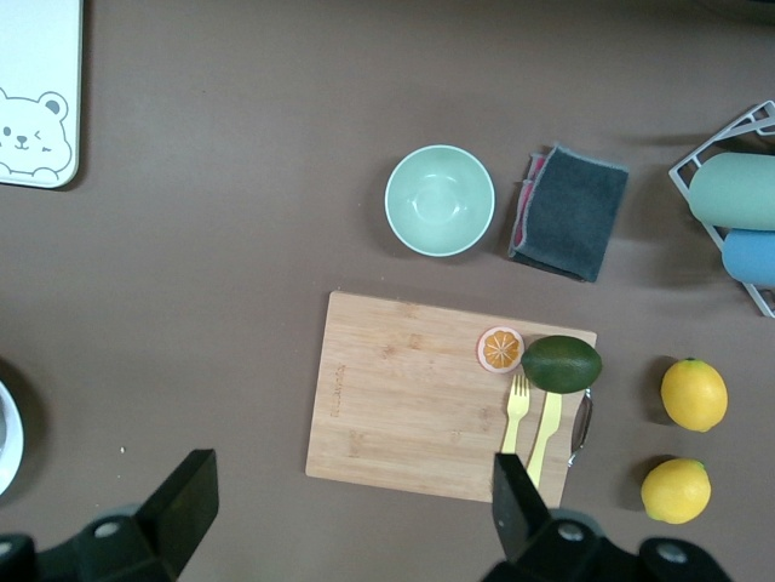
1. On which side, left or right, of the fingers is the cutting board at column 409, row 412?
right
2. Given the gripper's current pointing direction, how far ahead of the fingertips is the cutting board at column 409, row 412?
16.0 inches
3. How far is the orange slice from where the fingertips are?
16.9 inches
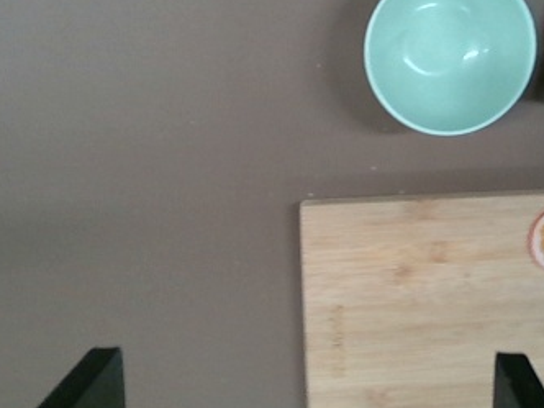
4. On which side, left or right, of the fingers is the cutting board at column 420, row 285?
right
5. Given the gripper's current pointing direction, how far ahead of the fingertips is the cutting board?
13.7 inches
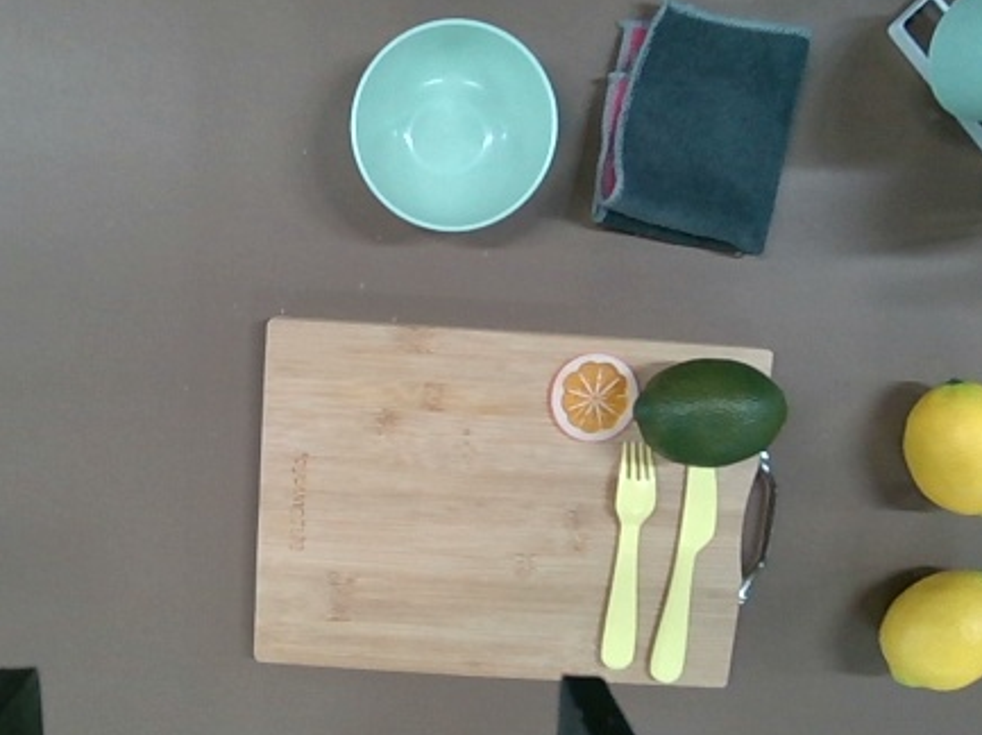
6. On which side, left or right, of the fingers is the cutting board at column 438, row 531?
right
7. Given the gripper's current pointing direction, how far ahead of the fingertips is the orange slice?
15.9 inches
